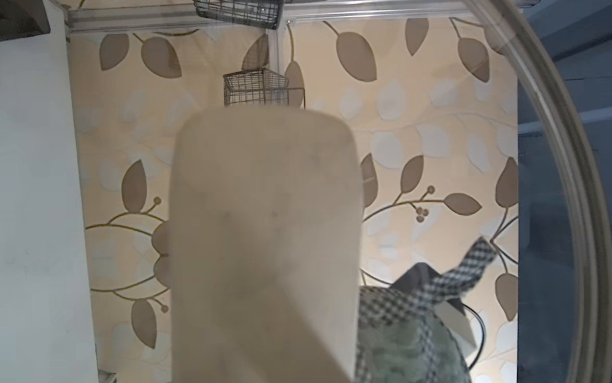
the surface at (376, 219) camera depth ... 31.1 in
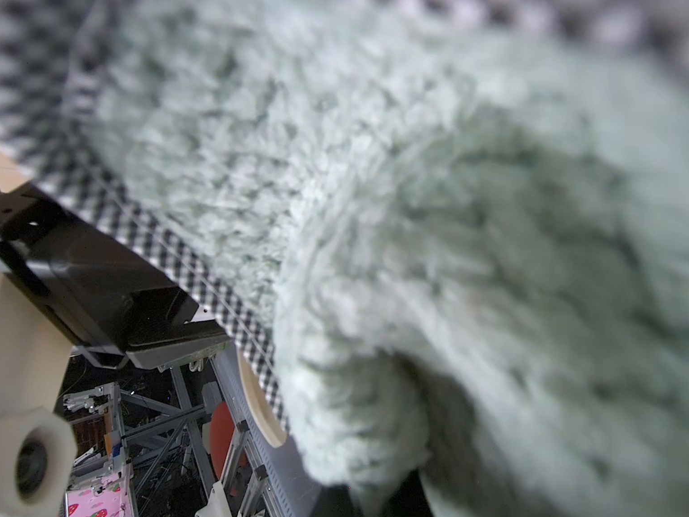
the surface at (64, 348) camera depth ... 6.3 in
